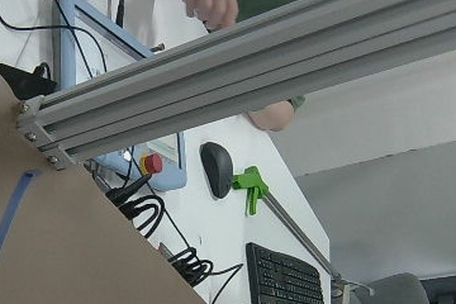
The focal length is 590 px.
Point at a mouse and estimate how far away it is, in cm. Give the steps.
Location: (217, 161)
Endpoints: (211, 142), (226, 194)
Size in the image = sqrt((226 - 211)^2 + (194 - 142)^2) = 54 px
Physical size: about 10.4 cm
Distance = focal length * physical size / size in the image = 590 * 10.4 / 54 = 113.6 cm
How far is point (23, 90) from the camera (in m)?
0.66
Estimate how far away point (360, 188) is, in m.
2.39
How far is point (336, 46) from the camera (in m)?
0.40
